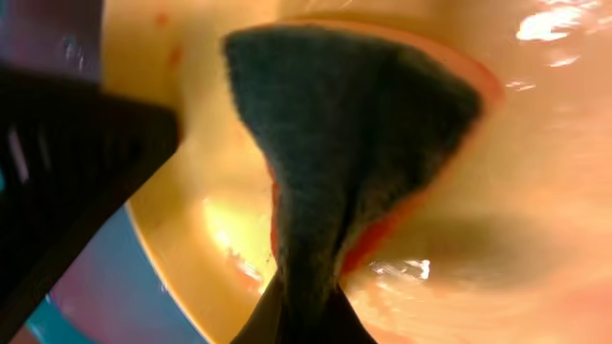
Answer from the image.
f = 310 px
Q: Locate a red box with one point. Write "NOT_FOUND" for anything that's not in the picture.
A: NOT_FOUND
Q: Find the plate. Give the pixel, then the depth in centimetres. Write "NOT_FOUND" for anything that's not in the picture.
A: (535, 192), 7.6 cm
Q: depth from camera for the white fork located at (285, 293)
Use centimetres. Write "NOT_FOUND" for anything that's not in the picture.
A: NOT_FOUND
